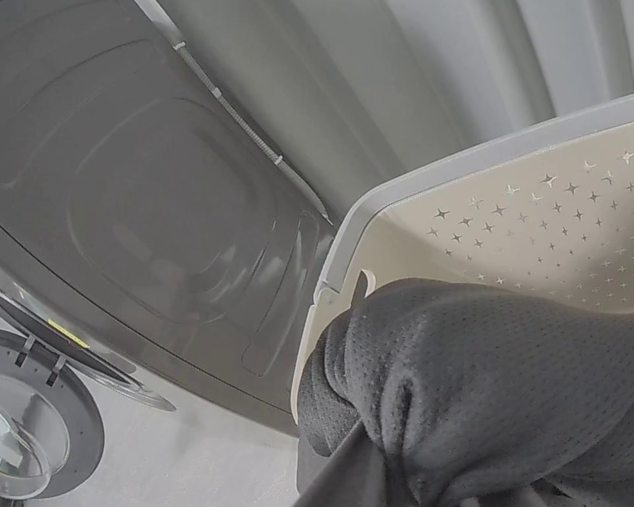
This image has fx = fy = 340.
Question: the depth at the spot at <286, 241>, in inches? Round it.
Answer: 23 inches.

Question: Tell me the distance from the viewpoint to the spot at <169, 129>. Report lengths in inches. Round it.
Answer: 18 inches.

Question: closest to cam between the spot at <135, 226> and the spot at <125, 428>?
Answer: The spot at <135, 226>.

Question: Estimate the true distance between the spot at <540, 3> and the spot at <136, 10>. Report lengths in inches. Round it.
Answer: 25 inches.

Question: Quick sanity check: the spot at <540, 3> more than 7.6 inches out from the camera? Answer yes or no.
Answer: Yes.

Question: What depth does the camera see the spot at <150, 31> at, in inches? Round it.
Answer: 18 inches.

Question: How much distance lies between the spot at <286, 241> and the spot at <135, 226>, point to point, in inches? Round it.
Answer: 10 inches.

